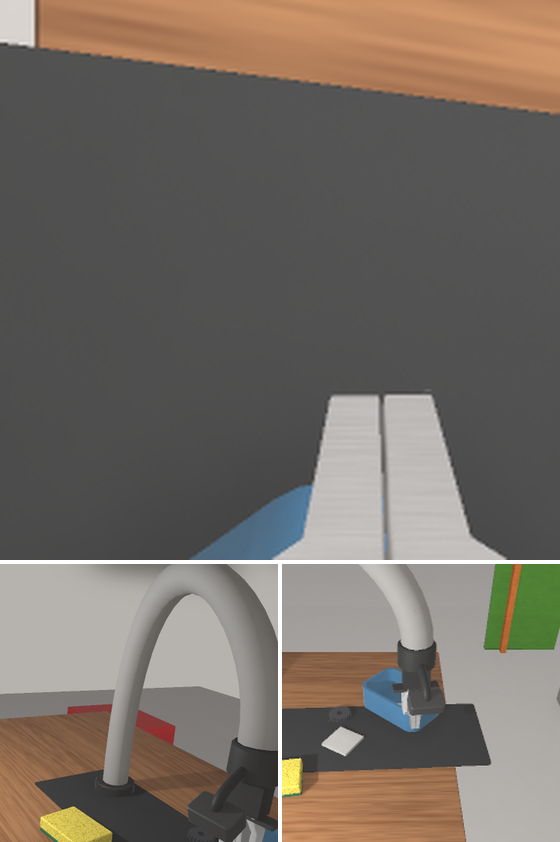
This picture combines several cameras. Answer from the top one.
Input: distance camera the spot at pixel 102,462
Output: 21.0 centimeters
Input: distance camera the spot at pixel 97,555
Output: 22.3 centimeters
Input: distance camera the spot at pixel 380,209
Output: 17.6 centimeters
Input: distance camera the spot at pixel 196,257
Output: 18.5 centimeters
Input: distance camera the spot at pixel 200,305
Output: 19.0 centimeters
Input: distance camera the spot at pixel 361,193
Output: 17.5 centimeters
